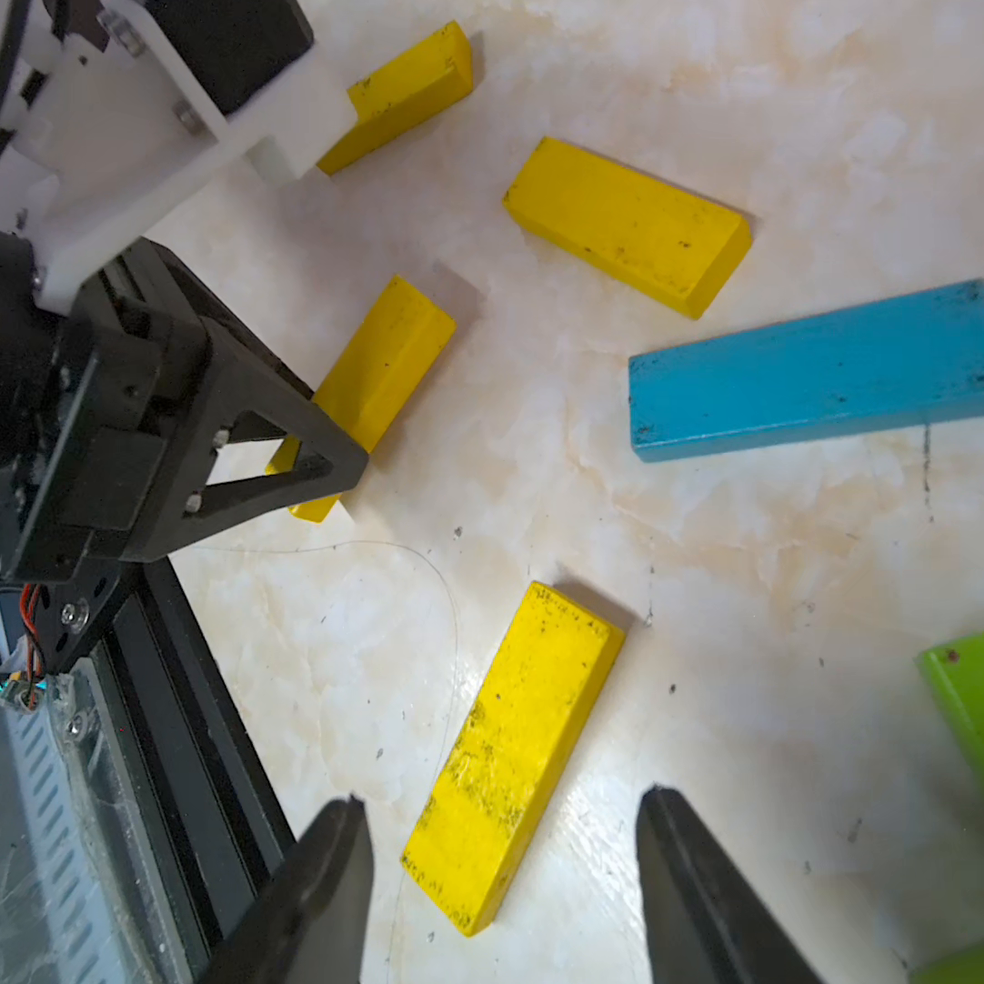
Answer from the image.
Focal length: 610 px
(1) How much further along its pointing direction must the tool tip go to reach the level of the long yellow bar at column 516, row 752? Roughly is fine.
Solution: 6 centimetres
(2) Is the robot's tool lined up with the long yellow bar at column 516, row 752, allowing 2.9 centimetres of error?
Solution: no
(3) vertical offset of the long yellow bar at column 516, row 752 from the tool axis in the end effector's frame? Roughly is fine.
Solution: 6 centimetres down
